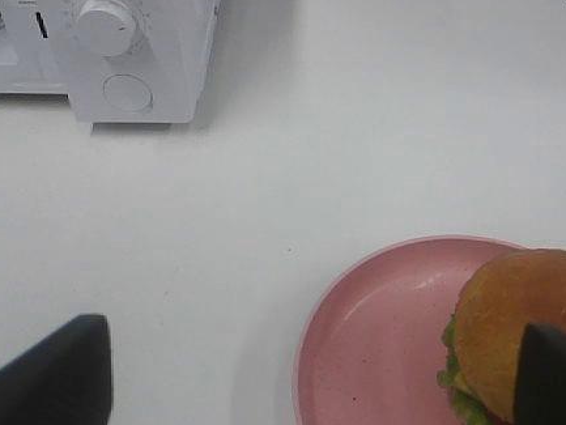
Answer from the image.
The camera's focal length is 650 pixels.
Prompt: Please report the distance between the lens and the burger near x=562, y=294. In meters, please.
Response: 0.294 meters.

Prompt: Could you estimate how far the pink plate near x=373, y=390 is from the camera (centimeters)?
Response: 36.8 centimeters.

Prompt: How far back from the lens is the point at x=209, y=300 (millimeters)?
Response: 423 millimeters.

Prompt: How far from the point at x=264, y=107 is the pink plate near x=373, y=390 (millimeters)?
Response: 275 millimeters.

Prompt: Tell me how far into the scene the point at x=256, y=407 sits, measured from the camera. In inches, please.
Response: 14.7 inches.

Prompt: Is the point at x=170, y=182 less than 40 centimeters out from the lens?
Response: No.

